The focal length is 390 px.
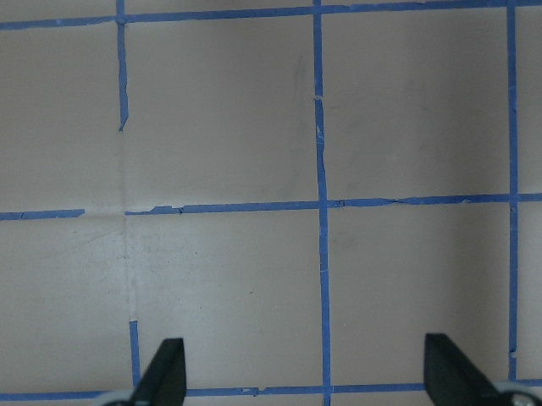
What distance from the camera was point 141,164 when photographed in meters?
0.496

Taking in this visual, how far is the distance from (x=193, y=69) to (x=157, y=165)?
127 millimetres

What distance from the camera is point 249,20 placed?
1.585 ft

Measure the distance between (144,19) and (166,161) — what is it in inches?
6.97

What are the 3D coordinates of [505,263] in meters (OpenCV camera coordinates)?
(0.292, 0.076, 0.494)

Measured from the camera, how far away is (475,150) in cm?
48.8

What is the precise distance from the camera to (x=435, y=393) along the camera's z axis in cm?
13.5

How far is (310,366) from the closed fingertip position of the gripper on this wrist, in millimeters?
380

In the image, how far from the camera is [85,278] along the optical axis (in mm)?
506

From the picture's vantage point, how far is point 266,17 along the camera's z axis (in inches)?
19.00

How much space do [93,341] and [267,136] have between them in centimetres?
34.7

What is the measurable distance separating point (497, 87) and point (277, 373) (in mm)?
453

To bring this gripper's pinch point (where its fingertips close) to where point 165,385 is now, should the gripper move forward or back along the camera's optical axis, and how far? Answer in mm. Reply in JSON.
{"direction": "back", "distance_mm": 39}

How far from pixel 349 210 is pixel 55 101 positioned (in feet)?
1.291

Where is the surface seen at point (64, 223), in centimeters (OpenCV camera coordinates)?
(-26.5, 2.6, 50.2)

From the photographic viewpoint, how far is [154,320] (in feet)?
1.663

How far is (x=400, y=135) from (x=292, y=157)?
0.449 ft

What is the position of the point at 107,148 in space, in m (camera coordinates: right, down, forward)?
(-0.208, -0.069, 0.496)

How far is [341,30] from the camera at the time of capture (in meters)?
0.482

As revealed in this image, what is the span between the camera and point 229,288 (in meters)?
0.503

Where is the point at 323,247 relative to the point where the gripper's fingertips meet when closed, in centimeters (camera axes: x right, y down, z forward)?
(5.2, -0.2, 33.8)

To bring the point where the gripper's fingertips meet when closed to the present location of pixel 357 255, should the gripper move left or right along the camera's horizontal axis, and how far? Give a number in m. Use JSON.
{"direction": "right", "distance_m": 0.096}
